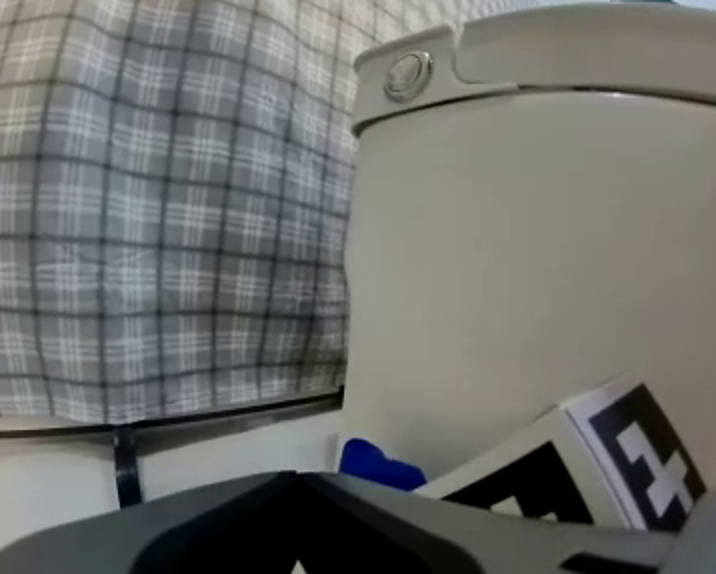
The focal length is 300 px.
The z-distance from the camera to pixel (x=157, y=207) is 28.7 centimetres.
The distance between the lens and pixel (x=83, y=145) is 20.9 centimetres.
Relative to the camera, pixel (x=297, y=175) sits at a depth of 39.1 centimetres.
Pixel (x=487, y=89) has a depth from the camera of 19.6 centimetres.
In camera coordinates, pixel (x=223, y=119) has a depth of 31.6 centimetres.
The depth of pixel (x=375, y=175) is 27.7 centimetres.
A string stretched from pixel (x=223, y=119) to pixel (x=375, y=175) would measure 19.7 centimetres.
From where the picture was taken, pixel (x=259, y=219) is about 36.2 centimetres away.
